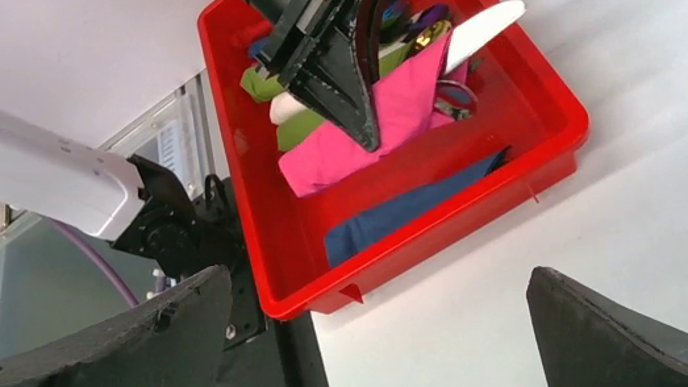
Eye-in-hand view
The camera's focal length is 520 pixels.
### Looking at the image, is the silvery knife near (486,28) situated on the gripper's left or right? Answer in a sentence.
The answer is right.

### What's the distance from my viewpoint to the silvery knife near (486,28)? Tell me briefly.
Roughly 0.313m from the viewpoint.

